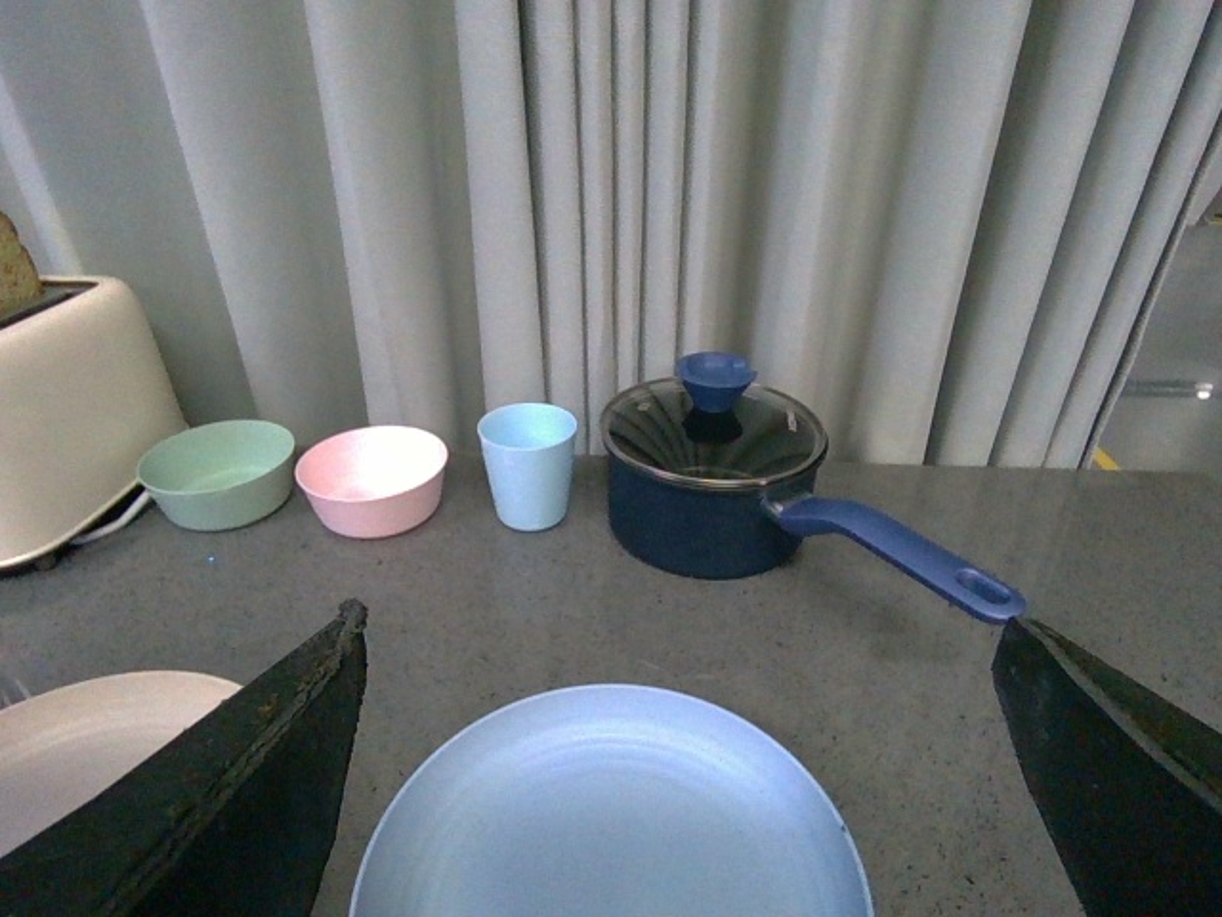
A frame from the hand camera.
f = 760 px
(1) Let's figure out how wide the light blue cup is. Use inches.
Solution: 2.6 inches
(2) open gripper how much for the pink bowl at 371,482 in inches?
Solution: 4.5 inches
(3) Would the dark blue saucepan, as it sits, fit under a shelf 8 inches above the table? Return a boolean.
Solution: true
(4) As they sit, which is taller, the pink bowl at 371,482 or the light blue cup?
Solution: the light blue cup
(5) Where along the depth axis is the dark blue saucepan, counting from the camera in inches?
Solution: 20.8 inches
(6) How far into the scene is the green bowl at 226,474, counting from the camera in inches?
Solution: 26.2 inches
